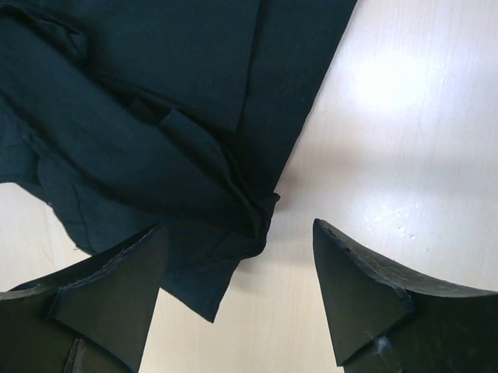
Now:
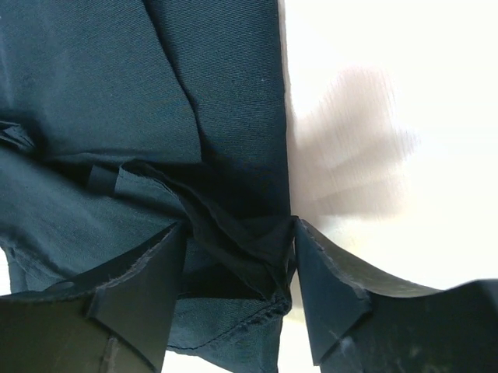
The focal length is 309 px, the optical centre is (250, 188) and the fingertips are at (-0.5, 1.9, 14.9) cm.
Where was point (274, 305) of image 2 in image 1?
[249, 246]
